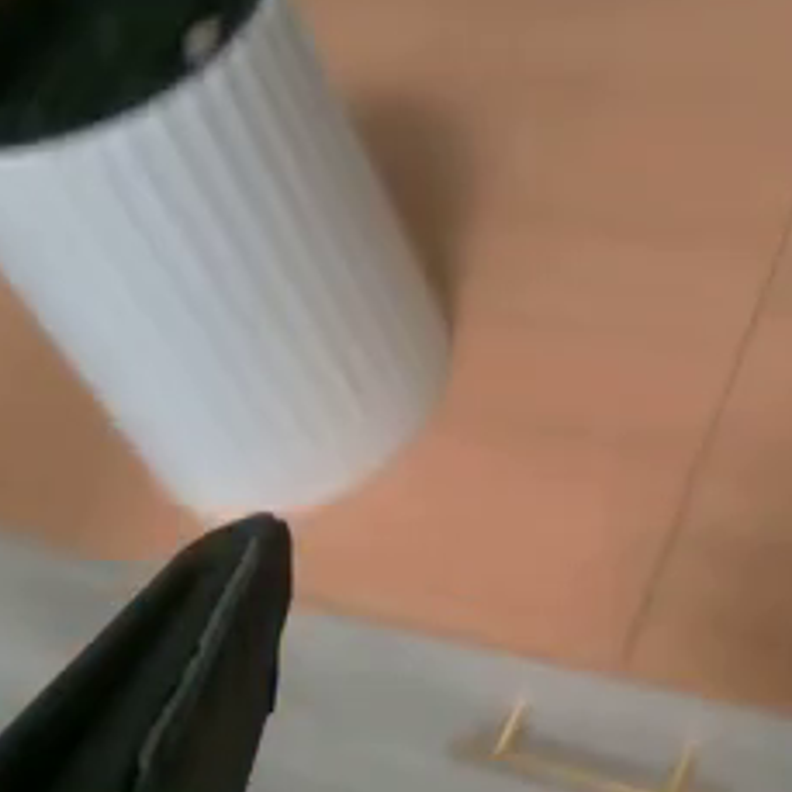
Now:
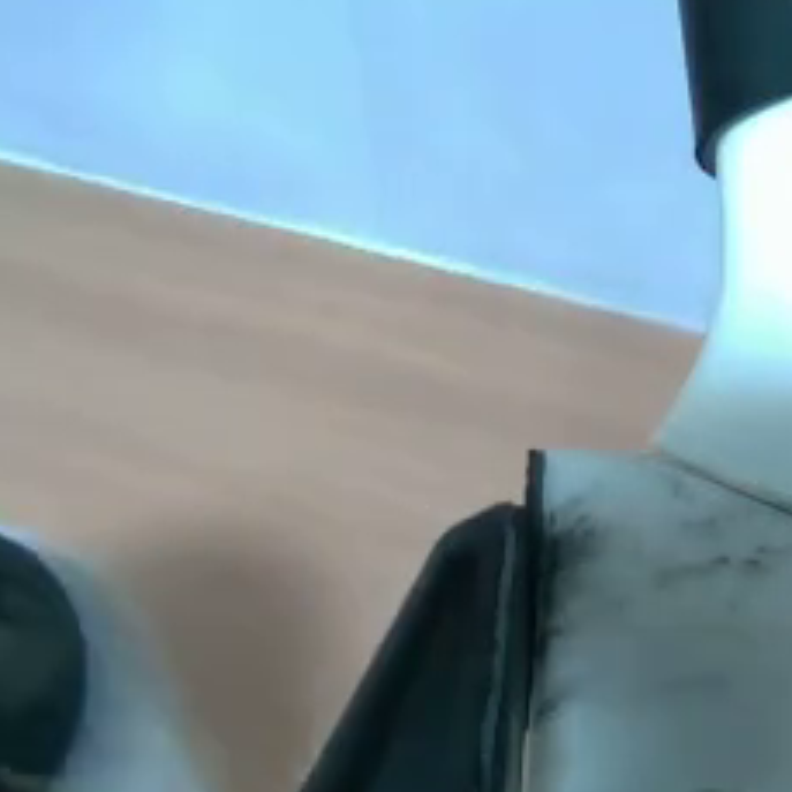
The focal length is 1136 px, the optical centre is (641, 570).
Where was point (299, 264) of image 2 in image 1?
out of view
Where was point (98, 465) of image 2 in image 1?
hidden
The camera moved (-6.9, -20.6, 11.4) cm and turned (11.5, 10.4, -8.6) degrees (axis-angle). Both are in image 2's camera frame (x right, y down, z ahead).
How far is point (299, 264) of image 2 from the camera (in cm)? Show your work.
Same point in image 1: out of view, so can't triangulate
Estimated depth ≈ 75.7 cm
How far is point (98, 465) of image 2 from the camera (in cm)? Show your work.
Same point in image 1: hidden, so can't triangulate
Estimated depth ≈ 62.4 cm
